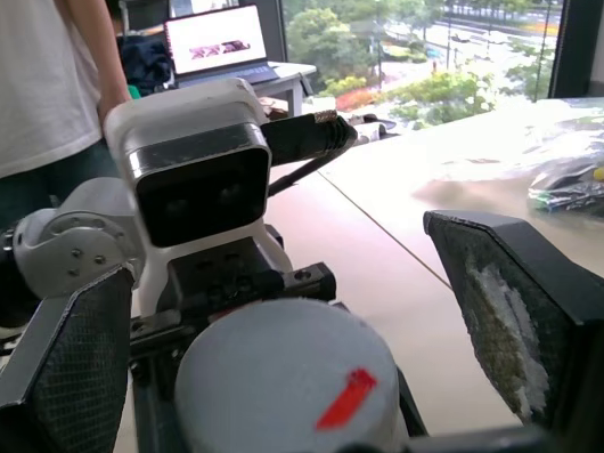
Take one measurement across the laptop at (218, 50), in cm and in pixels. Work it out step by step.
True size ≈ 26.6 cm
Edge pixels: (172, 59), (263, 42)
Apparent size = √((263 − 172)² + (59 − 42)²) = 93 px
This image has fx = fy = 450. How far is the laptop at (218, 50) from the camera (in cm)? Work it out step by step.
Depth = focal length × true size ÷ apparent size = 450 × 26.6 ÷ 93 = 128.7 cm
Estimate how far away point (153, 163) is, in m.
0.118
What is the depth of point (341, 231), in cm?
52.2
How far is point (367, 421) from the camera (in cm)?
8.1
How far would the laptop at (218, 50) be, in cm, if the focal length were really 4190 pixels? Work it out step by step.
Depth = focal length × true size ÷ apparent size = 4190 × 26.6 ÷ 93 = 1198.4 cm
